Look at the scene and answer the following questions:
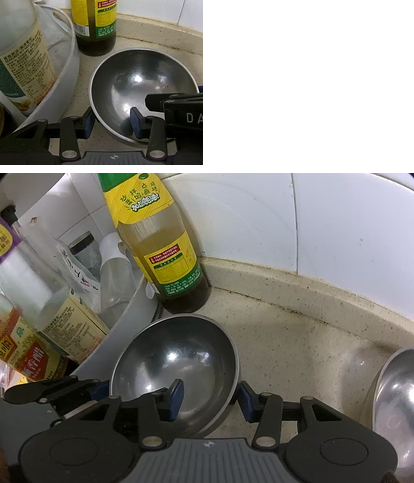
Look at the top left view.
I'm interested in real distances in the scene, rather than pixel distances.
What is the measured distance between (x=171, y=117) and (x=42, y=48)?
10.5cm

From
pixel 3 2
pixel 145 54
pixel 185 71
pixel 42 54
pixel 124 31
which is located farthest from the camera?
pixel 124 31

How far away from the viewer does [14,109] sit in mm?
161

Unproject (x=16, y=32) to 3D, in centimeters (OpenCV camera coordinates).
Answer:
(-5.3, -3.0, 7.8)

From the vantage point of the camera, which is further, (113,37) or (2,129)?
(113,37)

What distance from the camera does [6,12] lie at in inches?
2.63

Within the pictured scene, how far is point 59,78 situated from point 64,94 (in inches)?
0.93

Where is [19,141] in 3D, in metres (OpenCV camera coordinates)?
(-0.045, 0.032, 0.067)

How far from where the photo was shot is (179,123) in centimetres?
7.6

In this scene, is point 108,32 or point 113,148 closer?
point 113,148

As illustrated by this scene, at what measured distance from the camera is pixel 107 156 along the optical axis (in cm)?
6.0

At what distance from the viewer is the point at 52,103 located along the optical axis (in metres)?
0.14

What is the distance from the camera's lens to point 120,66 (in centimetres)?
16.9

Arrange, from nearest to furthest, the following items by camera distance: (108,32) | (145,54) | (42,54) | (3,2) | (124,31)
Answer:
1. (3,2)
2. (42,54)
3. (145,54)
4. (108,32)
5. (124,31)

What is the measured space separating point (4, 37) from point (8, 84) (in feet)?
0.13

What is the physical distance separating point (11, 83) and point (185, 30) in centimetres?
26.2

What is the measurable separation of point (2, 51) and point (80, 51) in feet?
0.57

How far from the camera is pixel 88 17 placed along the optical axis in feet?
0.58

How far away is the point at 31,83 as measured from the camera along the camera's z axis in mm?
108

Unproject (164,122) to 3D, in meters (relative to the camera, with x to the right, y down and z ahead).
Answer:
(0.042, 0.028, 0.091)

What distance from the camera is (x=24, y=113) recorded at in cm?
14.0

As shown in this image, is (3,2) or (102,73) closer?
(3,2)
